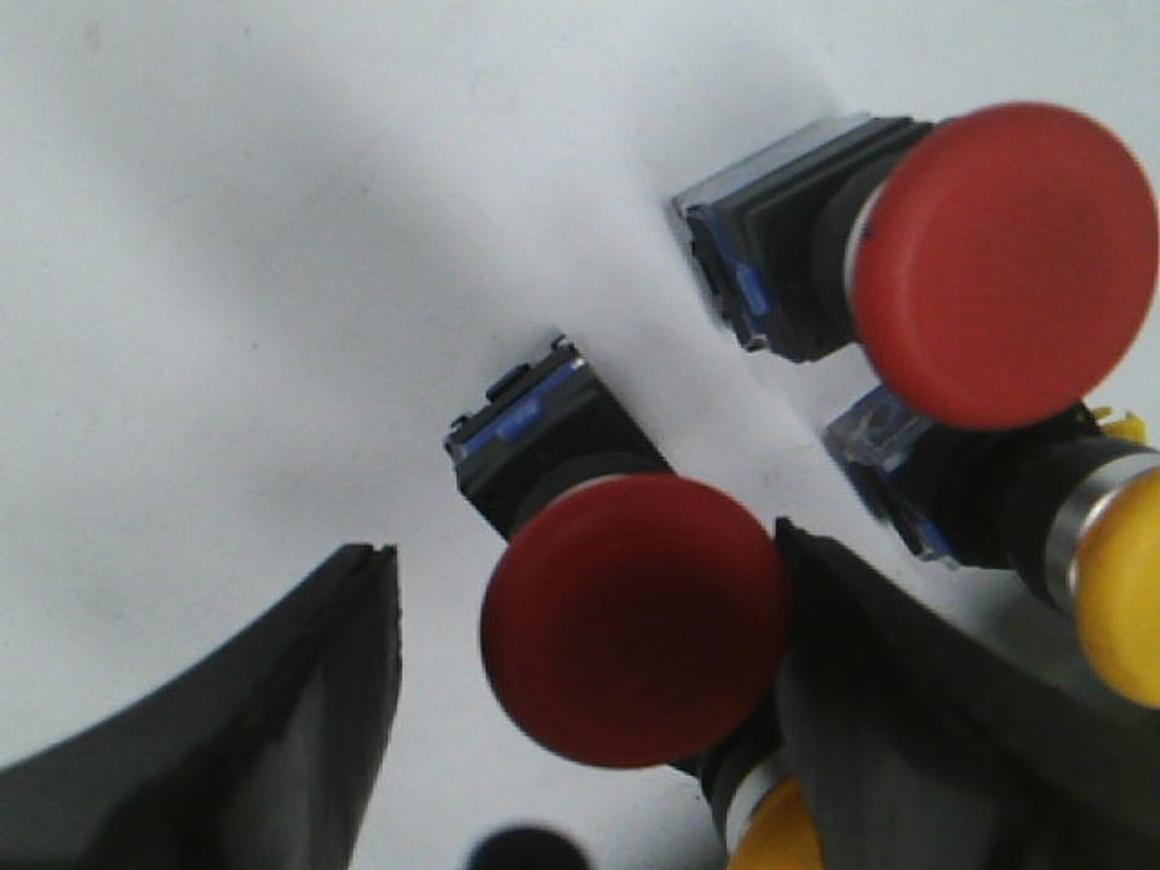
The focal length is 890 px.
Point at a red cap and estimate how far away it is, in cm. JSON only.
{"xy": [1005, 270], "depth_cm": 10.3}
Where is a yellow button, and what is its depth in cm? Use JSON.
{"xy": [1117, 560], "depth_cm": 11.9}
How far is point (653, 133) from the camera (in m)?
0.167
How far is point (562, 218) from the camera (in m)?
0.167
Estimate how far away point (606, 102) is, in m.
0.164
